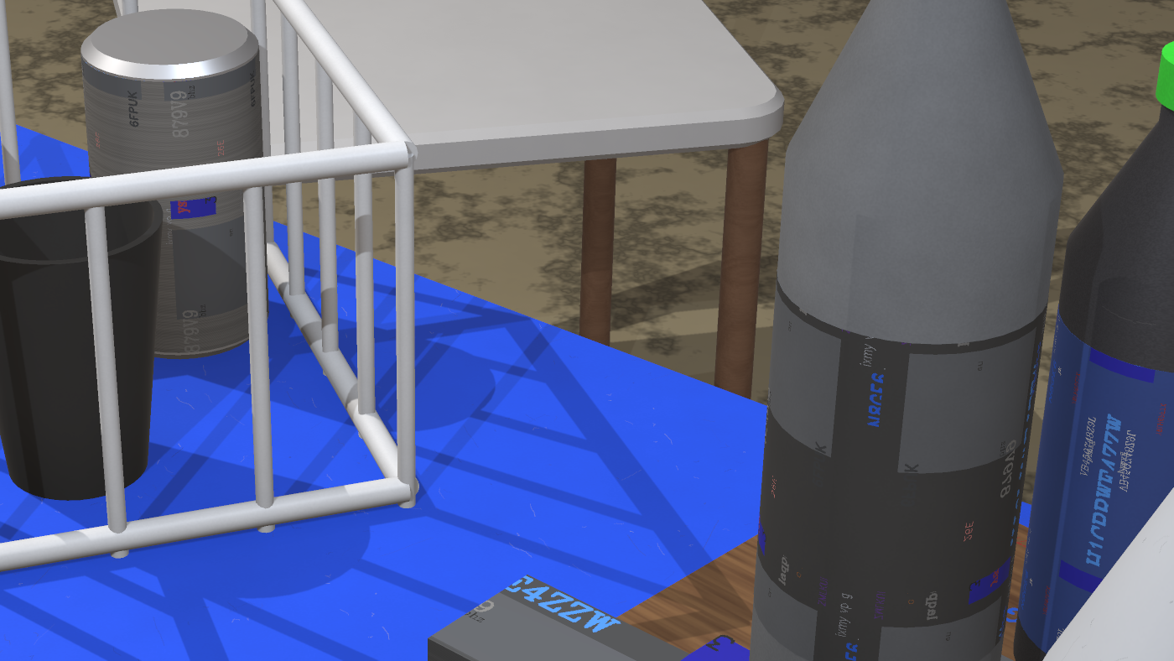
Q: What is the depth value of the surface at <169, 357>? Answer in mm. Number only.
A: 944
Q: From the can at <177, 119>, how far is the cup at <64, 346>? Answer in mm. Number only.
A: 116
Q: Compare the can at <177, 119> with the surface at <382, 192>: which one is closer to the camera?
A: can at <177, 119>
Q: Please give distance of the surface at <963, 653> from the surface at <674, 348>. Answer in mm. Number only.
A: 1637
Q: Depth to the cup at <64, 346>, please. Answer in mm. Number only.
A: 817
